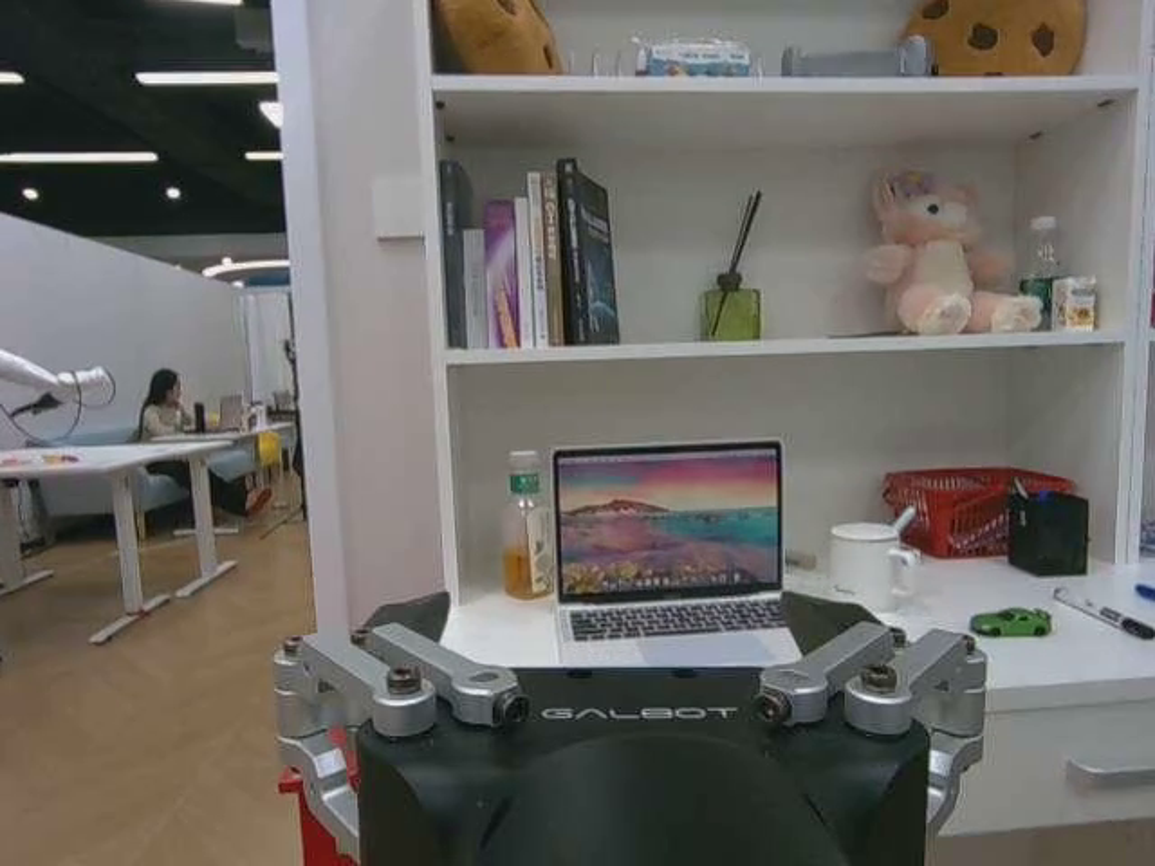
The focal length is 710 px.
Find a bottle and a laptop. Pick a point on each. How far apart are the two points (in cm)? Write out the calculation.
Bottle: at (527, 551), depth ≈ 96.8 cm
Laptop: at (668, 531), depth ≈ 91.7 cm
Gap across the image ≈ 18.8 cm
Depth gap = 96.8 - 91.7 = 5.1 cm
Straight-line distance = √(gap across the image² + depth gap²) = √(18.8² + 5.1²) = 19.5 cm
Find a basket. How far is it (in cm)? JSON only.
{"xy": [960, 504], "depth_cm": 107.0}
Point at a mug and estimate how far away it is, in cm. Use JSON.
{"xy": [872, 567], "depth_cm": 87.5}
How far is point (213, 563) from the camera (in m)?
3.89
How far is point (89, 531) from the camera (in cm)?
510.6
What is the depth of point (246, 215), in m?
5.32
